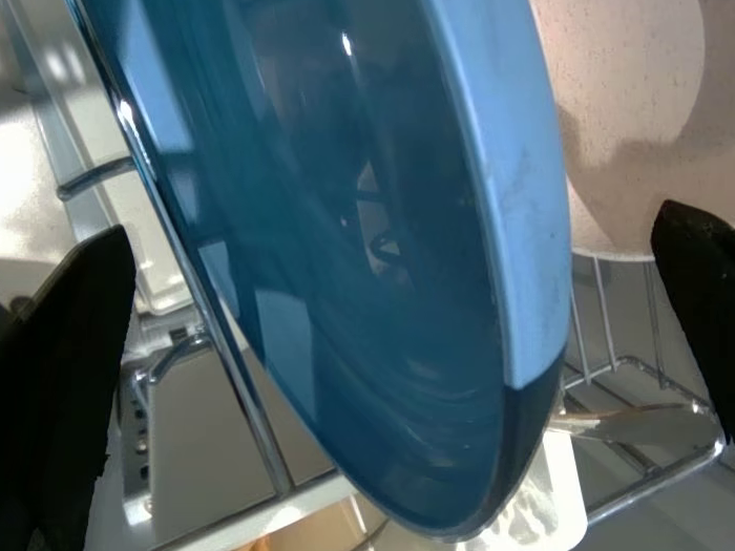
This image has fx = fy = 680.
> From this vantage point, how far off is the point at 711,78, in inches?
7.9
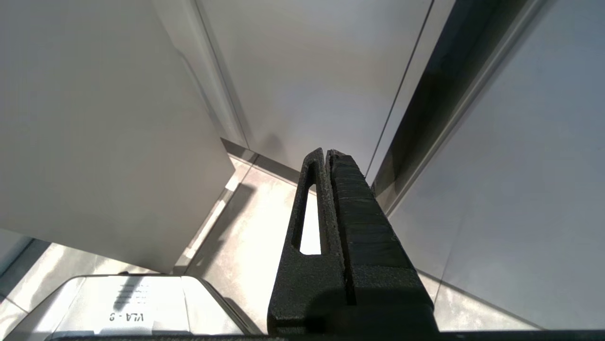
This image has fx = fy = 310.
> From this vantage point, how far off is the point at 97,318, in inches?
20.0
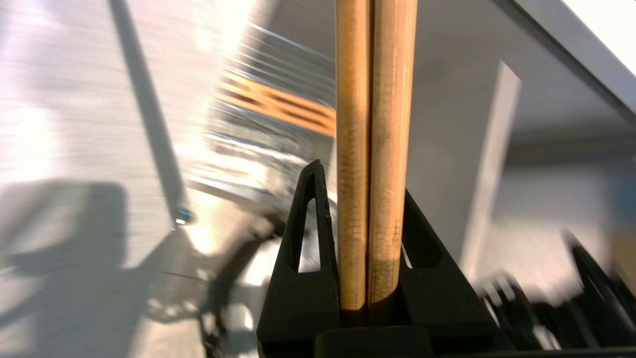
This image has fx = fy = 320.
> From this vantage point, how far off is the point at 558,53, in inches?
18.3
